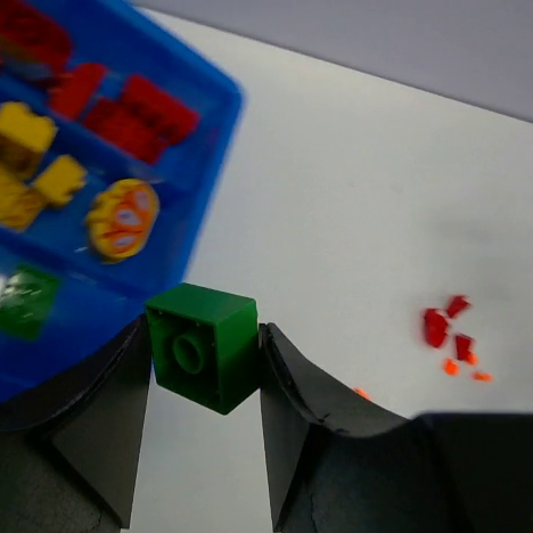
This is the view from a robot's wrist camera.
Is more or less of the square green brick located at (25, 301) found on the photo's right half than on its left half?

Less.

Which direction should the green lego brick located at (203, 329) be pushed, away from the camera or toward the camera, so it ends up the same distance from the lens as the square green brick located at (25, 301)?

Away from the camera.

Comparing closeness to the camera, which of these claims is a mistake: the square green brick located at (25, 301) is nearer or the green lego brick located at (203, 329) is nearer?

The square green brick is nearer.

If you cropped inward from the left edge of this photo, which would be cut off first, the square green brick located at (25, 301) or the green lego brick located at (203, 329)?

The square green brick.

